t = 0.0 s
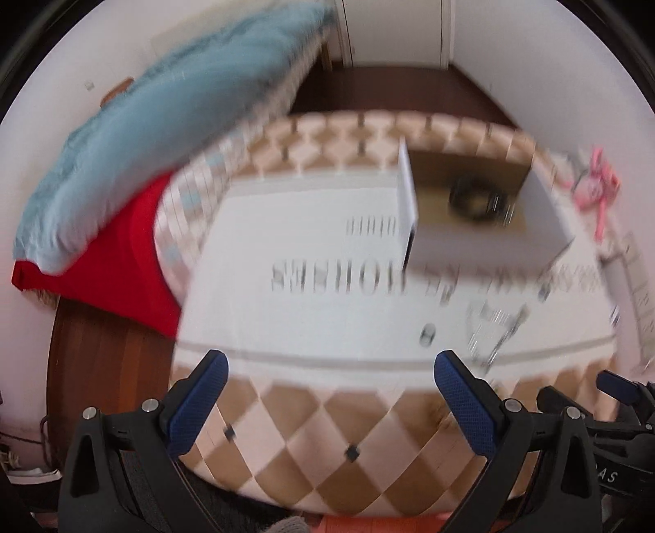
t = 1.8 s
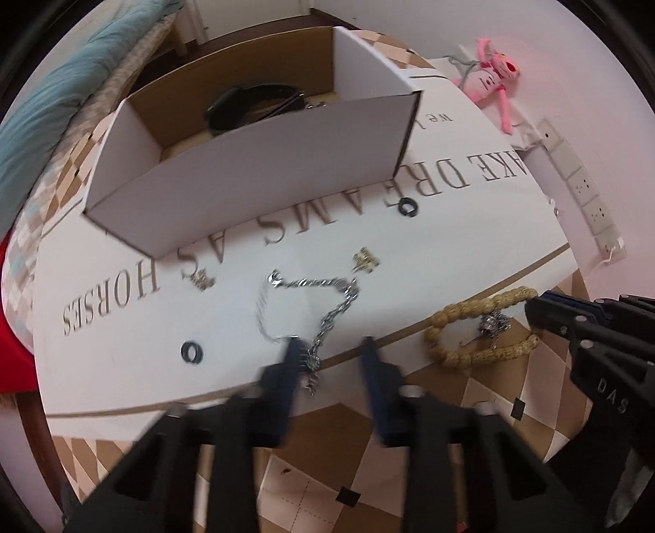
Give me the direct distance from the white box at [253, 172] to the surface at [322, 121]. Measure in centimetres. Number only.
4.2
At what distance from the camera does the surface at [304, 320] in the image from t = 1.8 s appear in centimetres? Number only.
13.3
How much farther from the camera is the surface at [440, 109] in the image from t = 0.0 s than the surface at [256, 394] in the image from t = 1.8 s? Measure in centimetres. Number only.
103.5
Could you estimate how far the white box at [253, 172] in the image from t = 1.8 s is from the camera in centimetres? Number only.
11.1
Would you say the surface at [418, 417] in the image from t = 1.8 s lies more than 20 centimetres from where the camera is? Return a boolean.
false
